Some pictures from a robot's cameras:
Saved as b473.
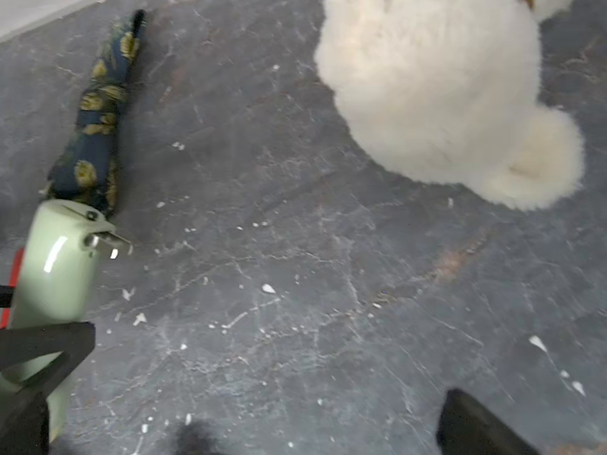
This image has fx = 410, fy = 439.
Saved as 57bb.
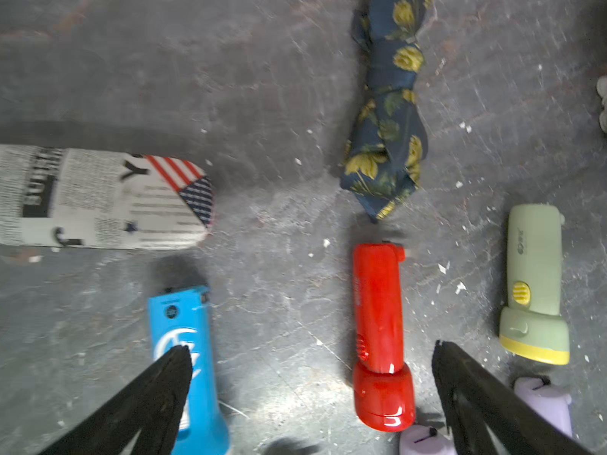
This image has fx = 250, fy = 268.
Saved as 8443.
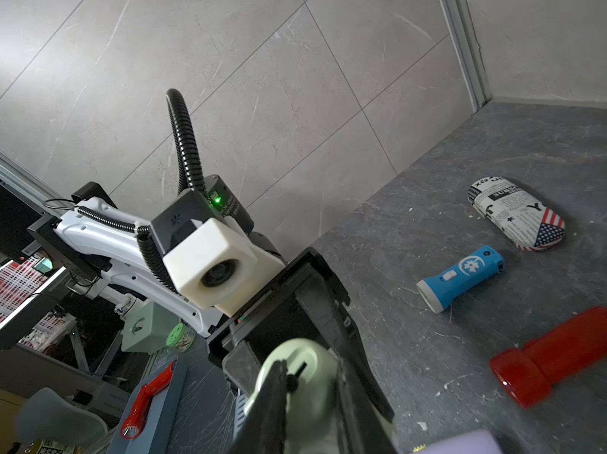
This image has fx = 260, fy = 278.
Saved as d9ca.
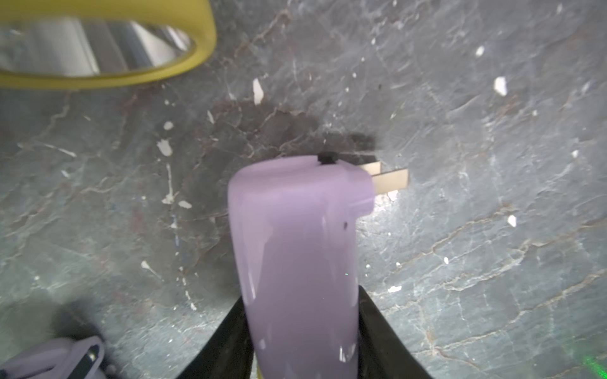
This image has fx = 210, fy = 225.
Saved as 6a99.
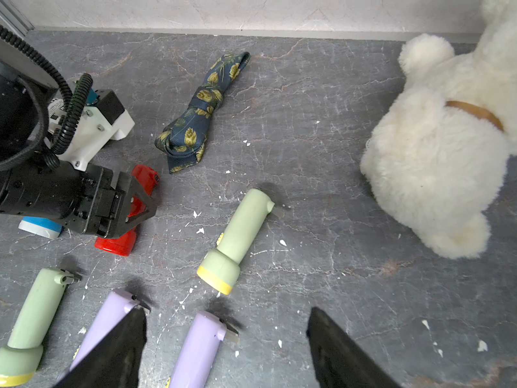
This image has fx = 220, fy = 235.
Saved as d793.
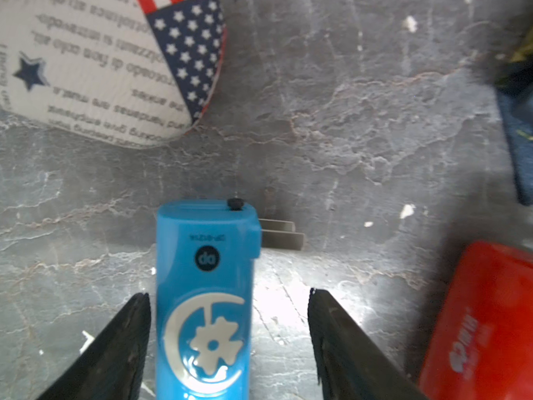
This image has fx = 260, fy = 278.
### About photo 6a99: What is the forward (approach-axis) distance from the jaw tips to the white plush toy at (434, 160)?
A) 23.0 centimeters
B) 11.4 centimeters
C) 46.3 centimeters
B)

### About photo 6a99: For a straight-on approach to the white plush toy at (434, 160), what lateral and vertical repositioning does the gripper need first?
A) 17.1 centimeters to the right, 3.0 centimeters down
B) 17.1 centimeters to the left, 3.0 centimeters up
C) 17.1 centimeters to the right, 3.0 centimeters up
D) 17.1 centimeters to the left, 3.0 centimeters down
C)

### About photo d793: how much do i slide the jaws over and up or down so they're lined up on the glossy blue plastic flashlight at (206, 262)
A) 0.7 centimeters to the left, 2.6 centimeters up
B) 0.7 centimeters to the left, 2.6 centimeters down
A)

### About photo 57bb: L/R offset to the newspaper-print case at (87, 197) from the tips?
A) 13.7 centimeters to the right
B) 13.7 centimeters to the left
B)

